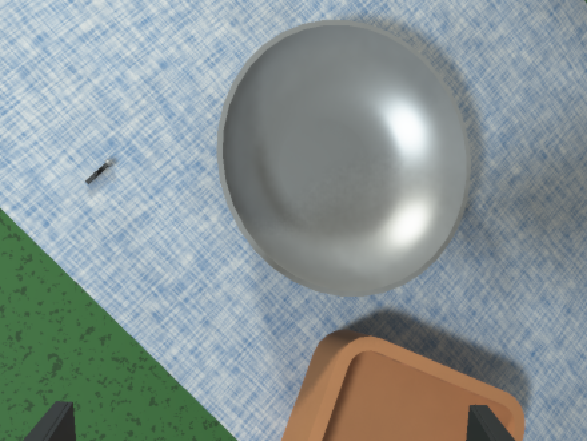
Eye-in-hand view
(1) How far is the bolt seen at (99, 171) away from the bowl seen at (343, 158)? Report lengths in millimetres.
Solution: 143
(2) Tell me the distance from the viewpoint to the tray seen at (387, 402). Report lengths in millimetres.
Solution: 345
(3) Work out how far the point at (222, 94) is from the camera's viewpoint. Report lengths in millimetres.
Solution: 324
